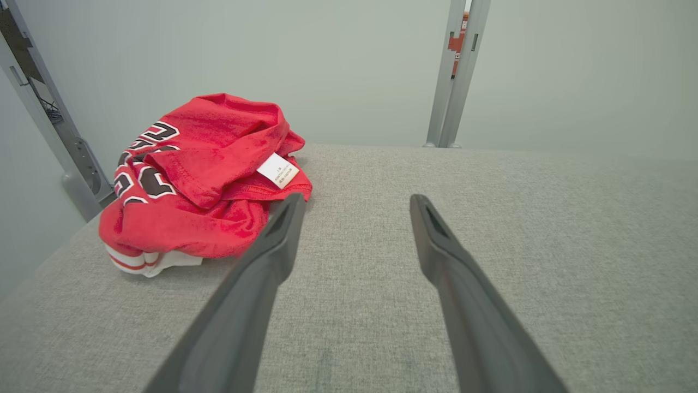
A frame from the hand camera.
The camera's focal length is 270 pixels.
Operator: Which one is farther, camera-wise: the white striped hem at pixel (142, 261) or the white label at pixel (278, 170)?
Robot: The white label is farther.
